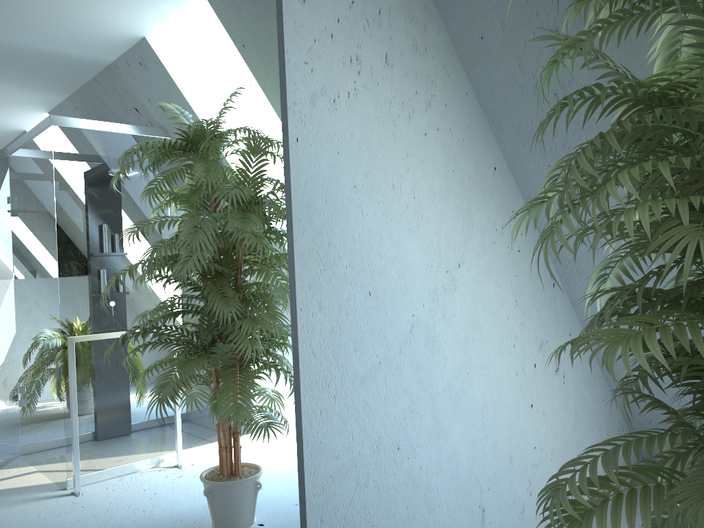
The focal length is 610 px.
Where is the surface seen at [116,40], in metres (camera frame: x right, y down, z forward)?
(-0.56, -0.53, 1.45)

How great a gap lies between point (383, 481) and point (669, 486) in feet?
3.33

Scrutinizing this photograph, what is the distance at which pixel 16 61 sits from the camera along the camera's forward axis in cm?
130

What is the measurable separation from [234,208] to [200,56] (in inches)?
15.9

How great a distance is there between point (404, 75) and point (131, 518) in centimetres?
156

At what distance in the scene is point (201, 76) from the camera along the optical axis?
1591 millimetres

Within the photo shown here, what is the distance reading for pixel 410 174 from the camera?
2085 millimetres

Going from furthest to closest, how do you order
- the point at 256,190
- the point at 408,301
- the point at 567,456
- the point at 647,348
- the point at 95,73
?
the point at 567,456
the point at 408,301
the point at 256,190
the point at 95,73
the point at 647,348

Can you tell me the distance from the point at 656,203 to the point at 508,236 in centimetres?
144

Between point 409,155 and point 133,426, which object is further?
point 409,155

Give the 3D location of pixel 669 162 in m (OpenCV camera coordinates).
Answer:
(0.57, -0.18, 1.09)

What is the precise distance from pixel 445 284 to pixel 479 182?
0.44 m

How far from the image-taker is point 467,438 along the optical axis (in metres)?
2.23

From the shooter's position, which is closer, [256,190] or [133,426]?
[133,426]

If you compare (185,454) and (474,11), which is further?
(474,11)

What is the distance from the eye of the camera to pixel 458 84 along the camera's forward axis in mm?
2278

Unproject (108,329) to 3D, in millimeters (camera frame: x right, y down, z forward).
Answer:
(-562, 152, 1409)

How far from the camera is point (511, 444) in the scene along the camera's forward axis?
7.90 ft

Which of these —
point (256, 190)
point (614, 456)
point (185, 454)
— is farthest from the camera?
point (256, 190)

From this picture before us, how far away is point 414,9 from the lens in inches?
83.8

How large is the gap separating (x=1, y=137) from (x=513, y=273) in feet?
6.08

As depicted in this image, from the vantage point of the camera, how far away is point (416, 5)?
214cm

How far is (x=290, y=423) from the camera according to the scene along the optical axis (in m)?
1.73
